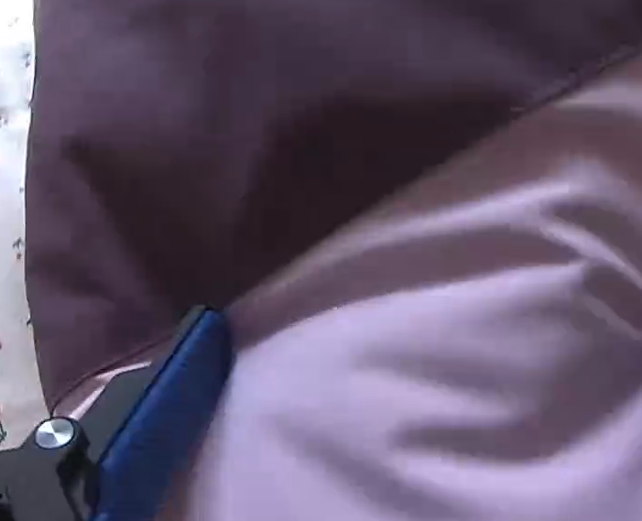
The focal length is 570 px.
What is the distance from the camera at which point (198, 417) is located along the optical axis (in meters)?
0.102

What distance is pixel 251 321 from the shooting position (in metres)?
0.115

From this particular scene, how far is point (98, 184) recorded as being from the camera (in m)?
0.121

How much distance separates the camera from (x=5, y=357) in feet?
0.708

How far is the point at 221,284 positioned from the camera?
0.384 ft

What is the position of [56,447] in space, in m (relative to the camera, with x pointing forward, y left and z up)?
(0.075, 0.040, -0.029)

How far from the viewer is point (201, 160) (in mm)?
114

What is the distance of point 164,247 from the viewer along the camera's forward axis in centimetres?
11.9

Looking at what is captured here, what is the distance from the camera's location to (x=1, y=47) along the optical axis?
0.304 metres

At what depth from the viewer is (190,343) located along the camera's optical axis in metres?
0.103
